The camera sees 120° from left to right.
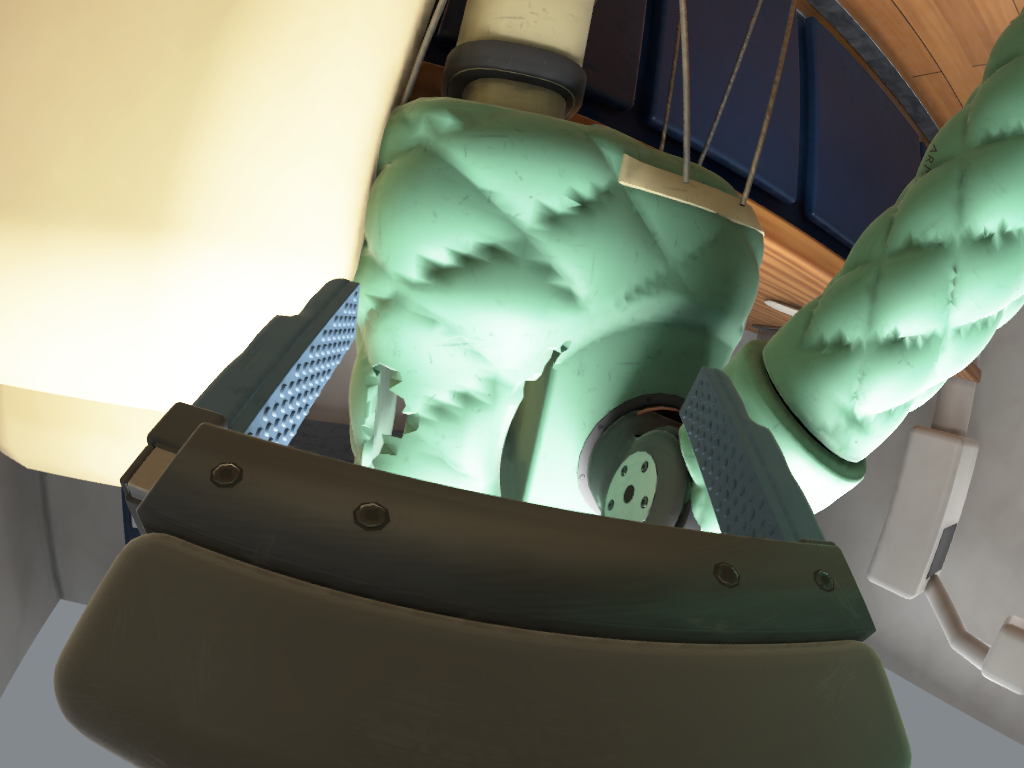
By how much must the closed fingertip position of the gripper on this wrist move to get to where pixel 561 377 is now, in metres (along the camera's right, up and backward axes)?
(0.041, -0.005, -0.308)

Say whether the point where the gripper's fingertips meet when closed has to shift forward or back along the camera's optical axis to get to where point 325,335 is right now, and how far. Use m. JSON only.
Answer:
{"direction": "back", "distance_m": 0.035}

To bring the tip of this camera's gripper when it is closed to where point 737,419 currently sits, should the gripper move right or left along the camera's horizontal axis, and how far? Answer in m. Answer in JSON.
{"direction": "right", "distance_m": 0.058}

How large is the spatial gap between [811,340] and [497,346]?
0.791ft

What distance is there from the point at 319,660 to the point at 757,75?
129.5 centimetres

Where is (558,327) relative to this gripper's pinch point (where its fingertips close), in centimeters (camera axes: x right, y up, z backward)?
(3.2, 3.6, -24.9)

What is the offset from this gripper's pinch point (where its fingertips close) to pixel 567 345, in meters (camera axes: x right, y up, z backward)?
(0.044, 0.024, -0.288)

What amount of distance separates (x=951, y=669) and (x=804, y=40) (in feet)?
12.22

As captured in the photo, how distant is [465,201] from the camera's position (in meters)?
0.35

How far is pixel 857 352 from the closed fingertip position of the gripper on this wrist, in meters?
0.22

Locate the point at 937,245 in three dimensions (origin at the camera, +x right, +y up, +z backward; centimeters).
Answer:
(22.9, 7.4, -18.6)

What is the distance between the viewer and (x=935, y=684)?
199.6 cm

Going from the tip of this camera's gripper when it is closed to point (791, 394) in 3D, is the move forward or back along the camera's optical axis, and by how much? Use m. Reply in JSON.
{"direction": "forward", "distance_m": 0.122}

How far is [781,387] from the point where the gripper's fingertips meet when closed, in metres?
0.21

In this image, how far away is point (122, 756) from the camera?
27 millimetres

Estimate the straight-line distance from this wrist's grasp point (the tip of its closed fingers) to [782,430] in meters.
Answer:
0.20

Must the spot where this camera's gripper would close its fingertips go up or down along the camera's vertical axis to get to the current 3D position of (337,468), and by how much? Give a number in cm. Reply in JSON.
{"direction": "down", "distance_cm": 2.2}

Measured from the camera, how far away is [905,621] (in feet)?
7.83

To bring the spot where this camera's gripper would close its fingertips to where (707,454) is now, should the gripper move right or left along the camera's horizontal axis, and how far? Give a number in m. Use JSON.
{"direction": "right", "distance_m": 0.051}

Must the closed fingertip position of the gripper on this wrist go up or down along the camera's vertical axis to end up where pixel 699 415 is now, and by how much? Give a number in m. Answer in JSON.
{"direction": "down", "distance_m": 0.021}
